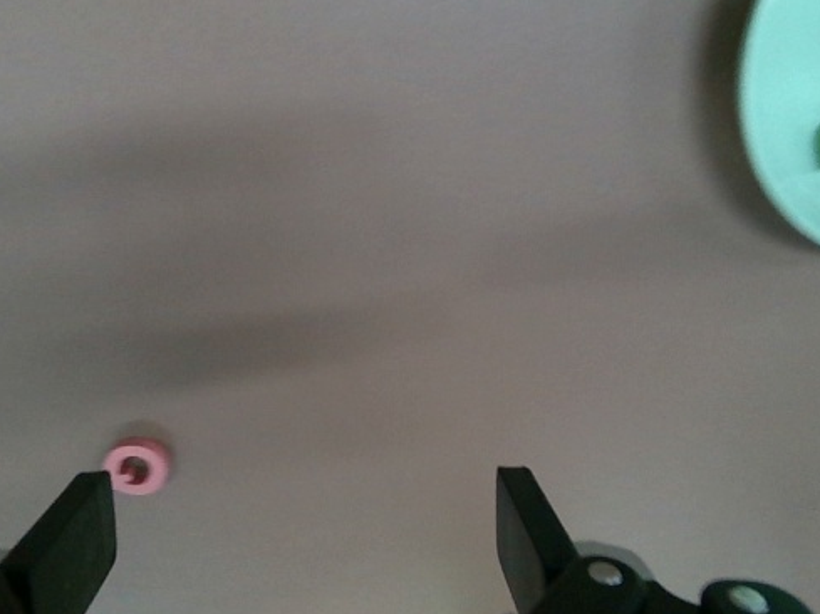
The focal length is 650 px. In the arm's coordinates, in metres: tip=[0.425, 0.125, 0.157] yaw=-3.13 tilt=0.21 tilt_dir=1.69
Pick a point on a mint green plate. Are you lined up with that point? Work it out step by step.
Mint green plate: pixel (810, 49)
Where the gripper would land: (313, 262)
Error right in the image ~ 0.225 m
Error up in the image ~ 0.097 m
Image right, in the arm's axes = (cos(yaw), sin(yaw)) = (cos(-3.13), sin(-3.13)) = (-1.000, -0.012)
Image up, in the arm's axes = (-sin(yaw), cos(yaw)) = (0.012, -1.000)
Move = error right * image right + error up * image up = 0.225 * (-1.000, -0.012) + 0.097 * (0.012, -1.000) = (-0.224, -0.100) m
Target = tip + move = (0.425, 0.125) + (-0.224, -0.100) = (0.201, 0.025) m
Length of the move = sqrt((-0.224)**2 + (-0.100)**2) = 0.245 m
Lined up (within 0.02 m)? 0.245 >= 0.02, so no
